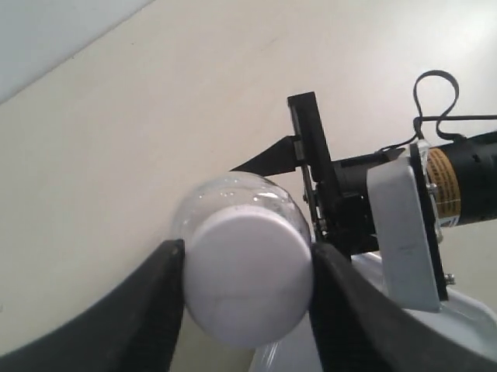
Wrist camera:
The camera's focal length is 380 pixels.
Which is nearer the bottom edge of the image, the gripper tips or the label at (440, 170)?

the gripper tips

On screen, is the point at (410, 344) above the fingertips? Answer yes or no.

no

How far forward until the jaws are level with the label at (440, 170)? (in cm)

approximately 12.3 cm

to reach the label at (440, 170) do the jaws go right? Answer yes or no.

yes

